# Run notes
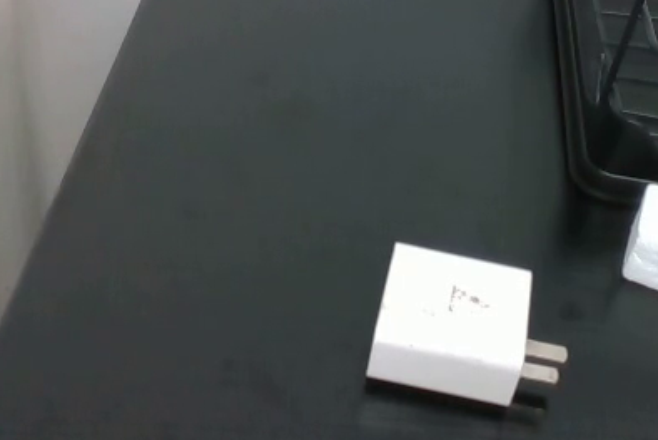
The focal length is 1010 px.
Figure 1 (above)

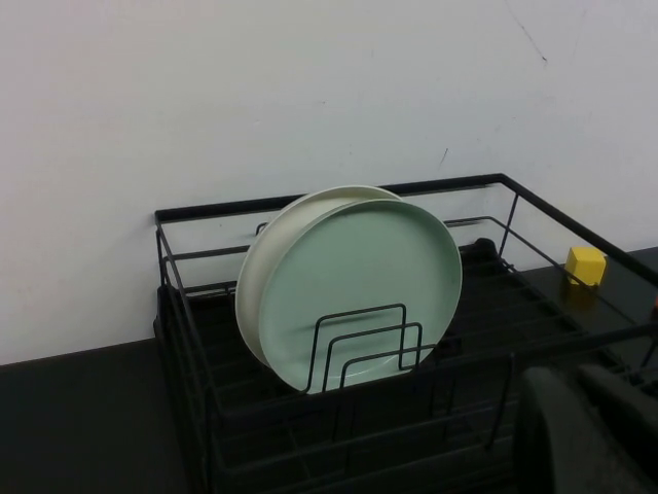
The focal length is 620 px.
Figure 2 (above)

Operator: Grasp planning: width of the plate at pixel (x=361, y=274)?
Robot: Around 7.5 inches
